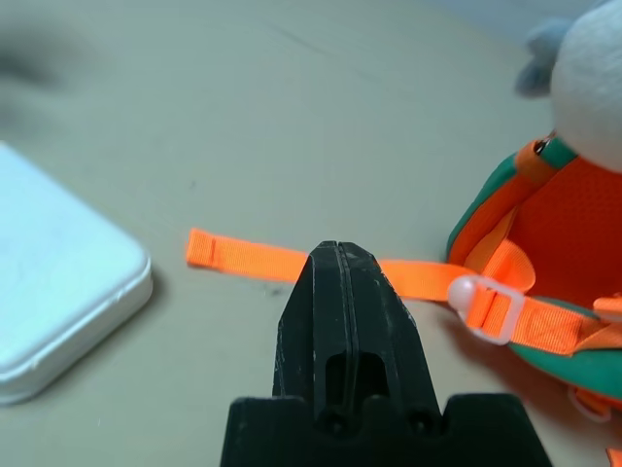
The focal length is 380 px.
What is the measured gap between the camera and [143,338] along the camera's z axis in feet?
0.629

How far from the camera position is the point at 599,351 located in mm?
179

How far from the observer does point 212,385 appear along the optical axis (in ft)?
0.604

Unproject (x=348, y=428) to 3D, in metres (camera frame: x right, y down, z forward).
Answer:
(0.007, 0.032, 0.062)

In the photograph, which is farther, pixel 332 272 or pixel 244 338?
pixel 244 338

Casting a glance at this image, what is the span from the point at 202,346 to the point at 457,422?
16.0 cm

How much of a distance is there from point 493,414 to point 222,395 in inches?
5.82

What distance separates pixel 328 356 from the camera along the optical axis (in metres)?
0.076

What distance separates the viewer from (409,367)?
76 mm

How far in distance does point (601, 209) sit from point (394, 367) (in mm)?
171

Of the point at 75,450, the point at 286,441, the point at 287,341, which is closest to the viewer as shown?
the point at 286,441

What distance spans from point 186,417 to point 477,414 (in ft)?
0.480

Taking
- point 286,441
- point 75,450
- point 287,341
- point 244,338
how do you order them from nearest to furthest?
1. point 286,441
2. point 287,341
3. point 75,450
4. point 244,338

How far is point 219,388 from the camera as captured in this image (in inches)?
7.26

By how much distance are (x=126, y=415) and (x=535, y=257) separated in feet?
0.737

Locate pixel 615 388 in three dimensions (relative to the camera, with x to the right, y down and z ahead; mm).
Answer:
(143, 71, 174)

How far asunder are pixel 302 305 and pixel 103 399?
129mm

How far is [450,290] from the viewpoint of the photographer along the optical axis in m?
0.221

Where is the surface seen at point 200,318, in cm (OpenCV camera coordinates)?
(-5.7, 4.7, 20.9)

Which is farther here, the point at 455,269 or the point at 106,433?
the point at 455,269

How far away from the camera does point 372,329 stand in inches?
3.26

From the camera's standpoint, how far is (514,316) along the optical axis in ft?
0.649

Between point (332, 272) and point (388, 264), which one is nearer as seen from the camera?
point (332, 272)
